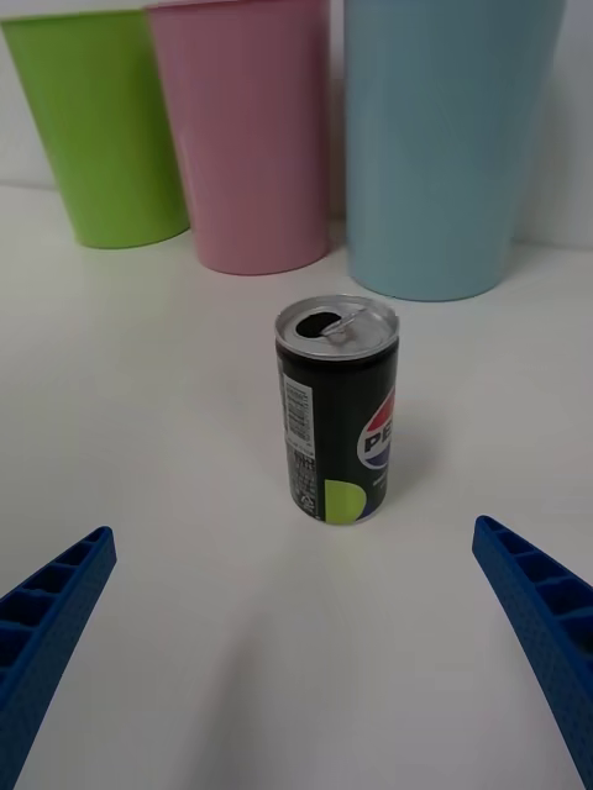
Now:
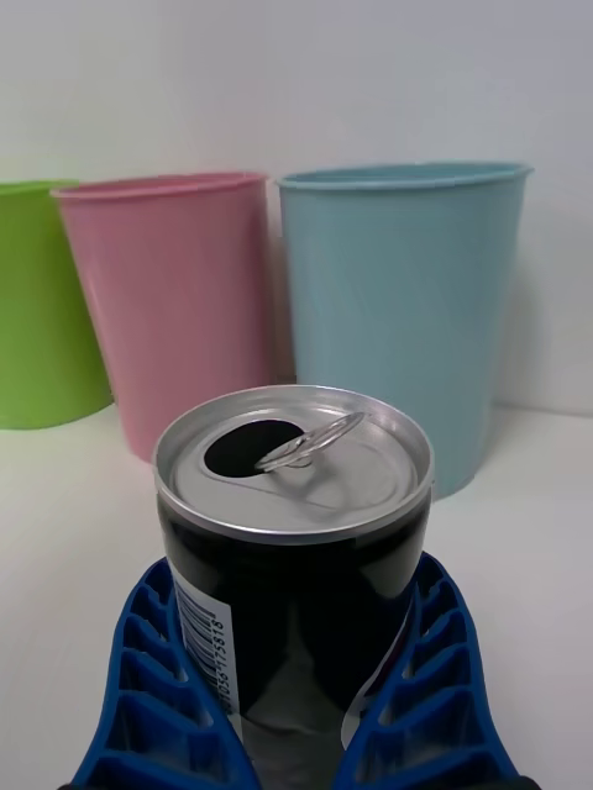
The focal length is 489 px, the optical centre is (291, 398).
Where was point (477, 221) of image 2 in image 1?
[516, 21]
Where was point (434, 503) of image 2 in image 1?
[457, 303]
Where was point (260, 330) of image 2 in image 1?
[318, 155]
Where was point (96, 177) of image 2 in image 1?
hidden
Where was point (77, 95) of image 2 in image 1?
out of view
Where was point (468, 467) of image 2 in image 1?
[491, 278]
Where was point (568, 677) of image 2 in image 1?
[541, 399]
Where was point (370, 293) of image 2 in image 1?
[415, 96]
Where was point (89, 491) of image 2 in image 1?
[171, 290]
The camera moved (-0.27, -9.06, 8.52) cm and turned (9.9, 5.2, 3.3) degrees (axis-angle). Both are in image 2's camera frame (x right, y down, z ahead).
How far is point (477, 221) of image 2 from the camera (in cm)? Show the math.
Same point in image 1: (516, 21)
Lens distortion: too large to triangulate
Estimated depth ≈ 26.5 cm
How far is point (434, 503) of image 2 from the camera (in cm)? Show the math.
Same point in image 1: (457, 303)
Lens distortion: small
Corrected for the turn = (457, 303) rotated by (-9.9, -5.2, -3.3) degrees = (403, 382)
Parallax in y = 382 - 503 = -121 px
Pixels from centre = 382 - 398 = -16 px
Depth = (focal length * move down - pixels from centre * move ahead) / parallax = (489 * (-9.06) - (-16) * 8.52) / (-121) = (-4430.34 - (-136.32)) / (-121) = -4294.02 / (-121) = 35.5 cm
